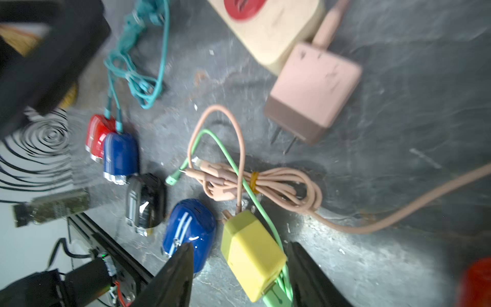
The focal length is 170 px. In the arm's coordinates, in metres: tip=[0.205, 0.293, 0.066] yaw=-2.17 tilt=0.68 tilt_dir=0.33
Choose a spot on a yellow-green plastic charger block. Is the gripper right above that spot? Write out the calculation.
Yellow-green plastic charger block: pixel (254, 256)
Going straight down, the gripper lands at: (279, 212)
Error right in the image: about -0.003 m
Error up in the image: about -0.015 m
Image right, in the arm's axes = (cos(yaw), sin(yaw)) = (cos(-2.17), sin(-2.17)) = (-0.564, -0.826)
Image up, in the arm's axes = (-sin(yaw), cos(yaw)) = (0.826, -0.564)
Move = error right * image right + error up * image up = -0.003 * (-0.564, -0.826) + (-0.015) * (0.826, -0.564) = (-0.011, 0.011) m
Goal = tip + move = (0.205, 0.293) + (-0.011, 0.011) = (0.194, 0.304) m
Length of the move = sqrt((-0.011)^2 + 0.011^2) = 0.016 m
Lined up (within 0.02 m)? 0.016 < 0.02, so yes
